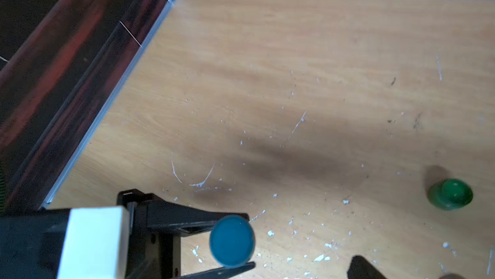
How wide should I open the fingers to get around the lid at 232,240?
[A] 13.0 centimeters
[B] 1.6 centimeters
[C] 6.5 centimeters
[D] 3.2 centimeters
D
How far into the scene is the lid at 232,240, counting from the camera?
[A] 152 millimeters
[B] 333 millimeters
A
